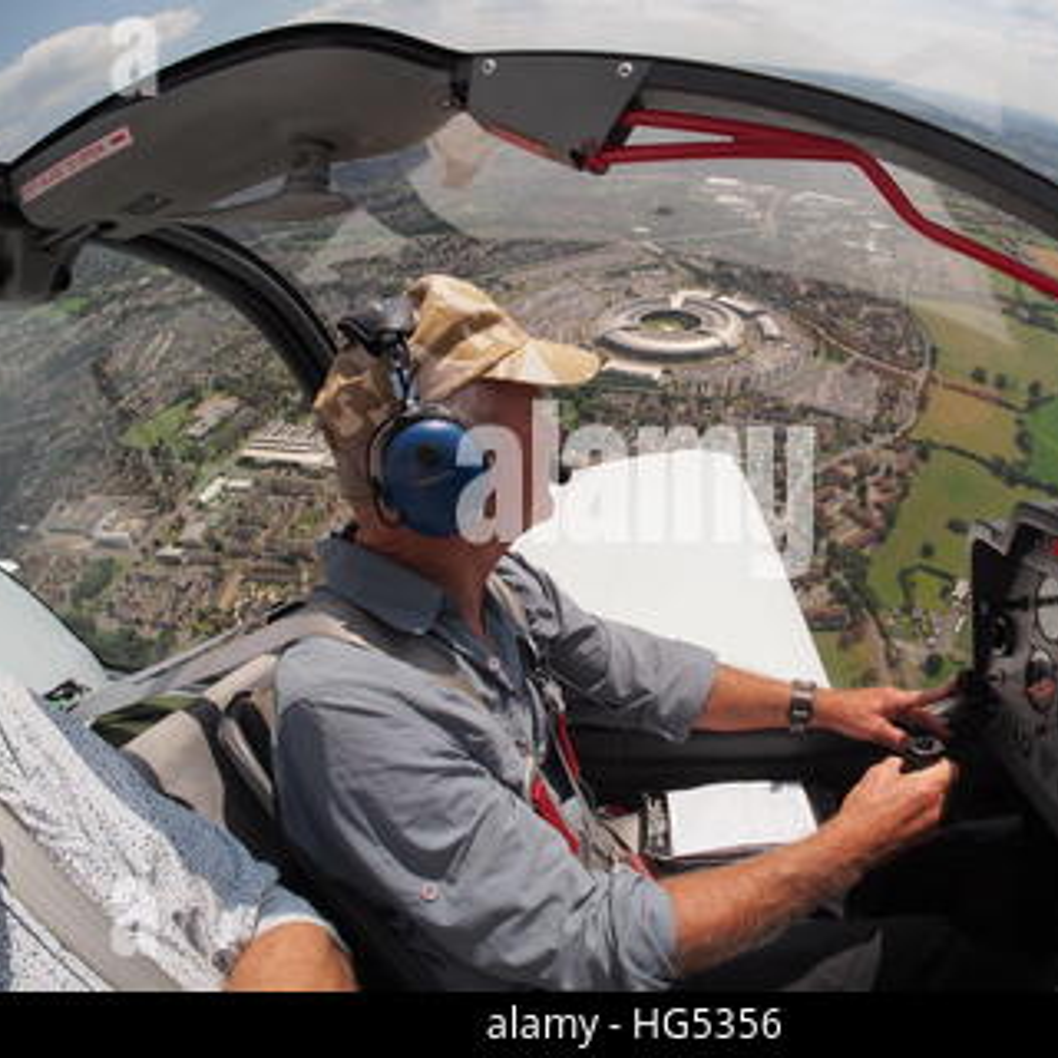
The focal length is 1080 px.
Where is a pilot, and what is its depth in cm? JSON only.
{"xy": [494, 692], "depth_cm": 110.9}
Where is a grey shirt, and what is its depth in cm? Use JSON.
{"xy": [467, 778], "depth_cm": 96.0}
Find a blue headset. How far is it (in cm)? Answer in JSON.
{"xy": [414, 434], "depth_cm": 99.2}
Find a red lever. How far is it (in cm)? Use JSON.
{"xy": [828, 150], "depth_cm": 111.7}
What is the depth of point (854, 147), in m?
1.11
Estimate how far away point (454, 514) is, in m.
1.03
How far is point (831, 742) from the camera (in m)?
1.55
